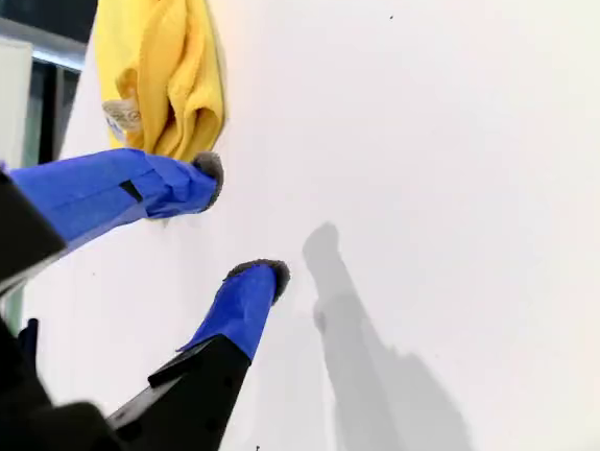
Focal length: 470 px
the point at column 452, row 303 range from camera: 0.140 metres
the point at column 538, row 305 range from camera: 0.121 metres
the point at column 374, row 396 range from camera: 0.160 metres
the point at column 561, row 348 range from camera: 0.117 metres
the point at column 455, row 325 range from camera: 0.139 metres
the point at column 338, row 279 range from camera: 0.178 metres
